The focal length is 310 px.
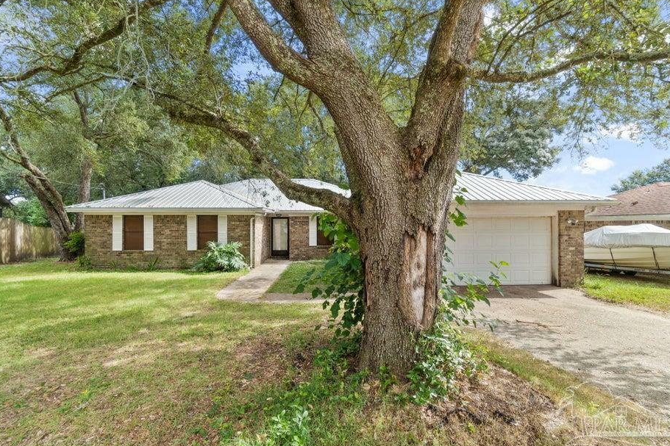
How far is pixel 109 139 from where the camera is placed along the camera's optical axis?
12999 millimetres

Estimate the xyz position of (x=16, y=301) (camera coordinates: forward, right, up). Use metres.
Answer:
(7.06, -7.09, -1.76)

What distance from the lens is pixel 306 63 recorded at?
2704 millimetres

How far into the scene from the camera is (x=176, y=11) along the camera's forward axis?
5190 millimetres

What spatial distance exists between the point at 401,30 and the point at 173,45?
3.87 m

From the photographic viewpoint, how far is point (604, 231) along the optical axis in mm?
9920

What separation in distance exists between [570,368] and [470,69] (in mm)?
3604

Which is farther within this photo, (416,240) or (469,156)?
(469,156)

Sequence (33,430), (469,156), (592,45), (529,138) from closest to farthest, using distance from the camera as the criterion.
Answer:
(33,430), (592,45), (469,156), (529,138)

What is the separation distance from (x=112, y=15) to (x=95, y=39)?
1.63ft

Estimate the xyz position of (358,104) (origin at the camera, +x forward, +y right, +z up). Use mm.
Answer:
(2778, 212, 1045)

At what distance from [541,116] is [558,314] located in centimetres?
405

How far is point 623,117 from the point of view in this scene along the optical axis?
5.46 meters

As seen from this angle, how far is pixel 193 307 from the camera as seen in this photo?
6.56 metres

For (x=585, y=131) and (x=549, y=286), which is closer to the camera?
(x=585, y=131)

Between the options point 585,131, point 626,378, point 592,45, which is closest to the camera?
point 626,378

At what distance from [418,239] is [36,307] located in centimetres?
805

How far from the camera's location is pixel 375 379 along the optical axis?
110 inches

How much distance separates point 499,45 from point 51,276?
45.0 ft

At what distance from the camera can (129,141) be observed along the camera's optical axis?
32.7ft

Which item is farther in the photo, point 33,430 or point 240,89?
point 240,89

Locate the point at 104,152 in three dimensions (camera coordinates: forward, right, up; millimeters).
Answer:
(13140, -9526, 2921)

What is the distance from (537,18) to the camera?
4.78 meters
